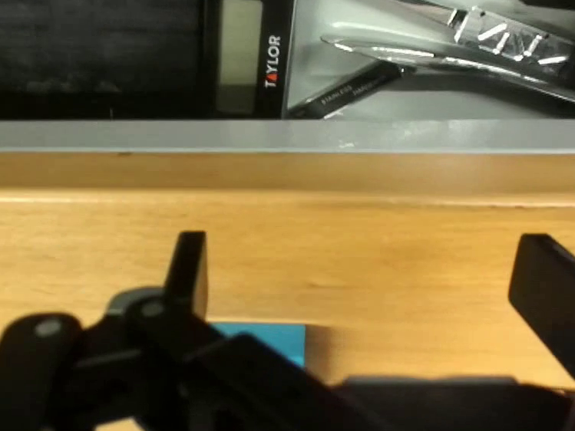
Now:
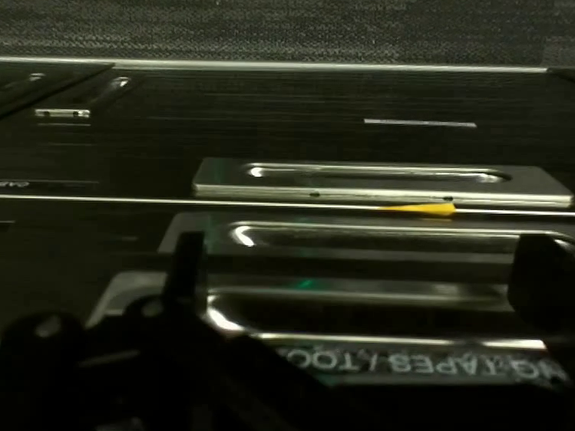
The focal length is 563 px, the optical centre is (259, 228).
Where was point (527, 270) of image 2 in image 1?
on the gripper
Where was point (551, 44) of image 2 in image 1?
out of view
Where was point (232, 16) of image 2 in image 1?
out of view
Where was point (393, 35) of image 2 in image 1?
out of view
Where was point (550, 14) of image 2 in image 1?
out of view
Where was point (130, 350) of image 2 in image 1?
on the gripper
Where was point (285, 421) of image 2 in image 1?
on the gripper
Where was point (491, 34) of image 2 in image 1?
out of view
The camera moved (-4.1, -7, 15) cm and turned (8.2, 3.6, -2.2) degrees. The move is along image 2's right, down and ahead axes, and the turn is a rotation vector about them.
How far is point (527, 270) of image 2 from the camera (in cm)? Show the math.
Match in image 1: it moves with the camera, so can't triangulate
Estimated depth ≈ 15.4 cm
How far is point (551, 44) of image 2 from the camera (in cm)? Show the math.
Match in image 1: out of view, so can't triangulate
Estimated depth ≈ 88.5 cm
